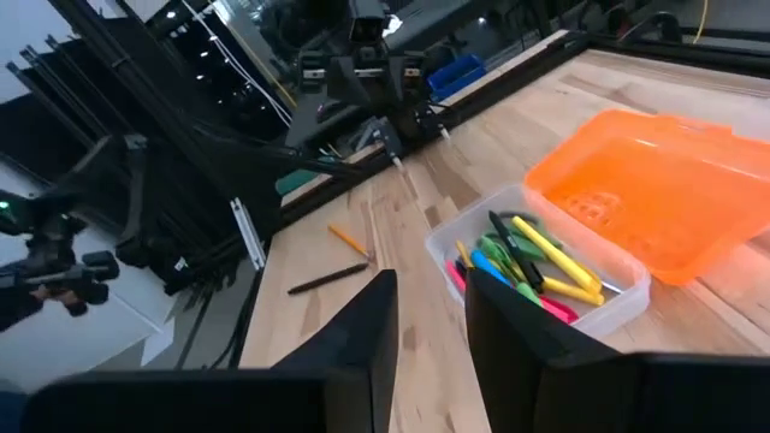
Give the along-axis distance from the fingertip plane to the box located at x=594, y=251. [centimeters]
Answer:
21.5
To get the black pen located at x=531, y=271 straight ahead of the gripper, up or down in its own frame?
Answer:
down
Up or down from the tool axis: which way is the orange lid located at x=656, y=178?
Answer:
down
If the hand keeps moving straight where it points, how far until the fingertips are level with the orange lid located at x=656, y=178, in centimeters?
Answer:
27.6
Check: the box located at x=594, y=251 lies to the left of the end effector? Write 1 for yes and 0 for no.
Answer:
0
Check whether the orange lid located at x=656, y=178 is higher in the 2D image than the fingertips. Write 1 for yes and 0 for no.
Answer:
1
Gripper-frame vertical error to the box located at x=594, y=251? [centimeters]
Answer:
down: 9.3
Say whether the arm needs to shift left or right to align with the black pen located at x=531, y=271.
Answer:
right
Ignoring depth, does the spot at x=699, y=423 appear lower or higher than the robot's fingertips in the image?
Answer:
lower
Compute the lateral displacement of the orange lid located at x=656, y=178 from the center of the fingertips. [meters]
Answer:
right: 0.248
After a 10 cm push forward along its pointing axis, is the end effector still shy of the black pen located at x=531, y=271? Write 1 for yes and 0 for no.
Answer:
1
